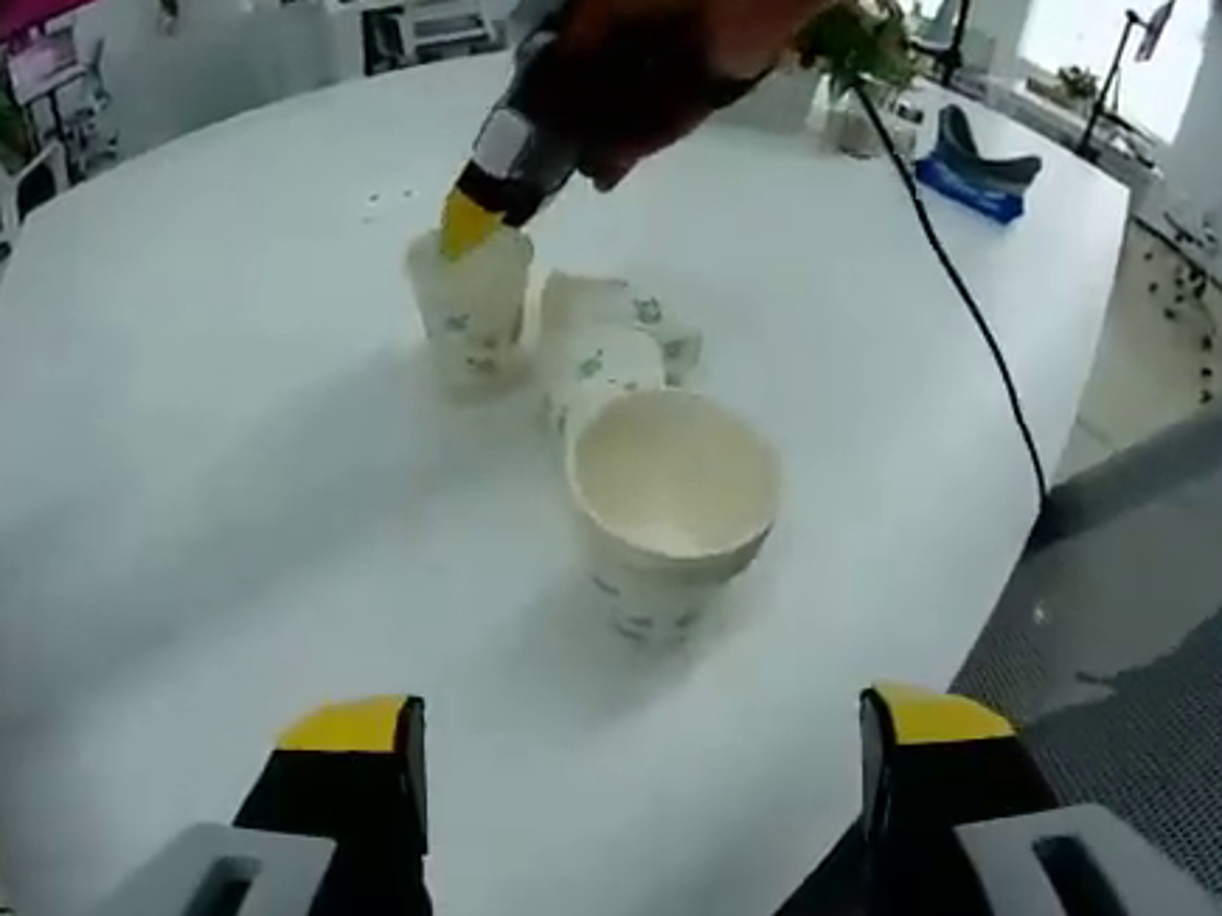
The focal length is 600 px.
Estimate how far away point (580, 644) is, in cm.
25.0
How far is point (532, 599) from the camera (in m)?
0.26
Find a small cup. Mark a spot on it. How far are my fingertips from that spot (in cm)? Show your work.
Where the fingertips would meet: pixel (624, 652), depth ~ 12.4 cm
Small cup: pixel (669, 479), depth ~ 22.2 cm
Forward = object depth - fingertip depth = 22.2 - 12.4 = 9.8 cm
Right of the fingertips ~ 1.5 cm
Down from the fingertips ~ -3.0 cm
Straight-line distance = sqrt(forward**2 + right**2 + down**2) = sqrt(9.8**2 + 1.5**2 + (-3.0)**2) = 10.4 cm
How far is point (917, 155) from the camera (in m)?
0.81
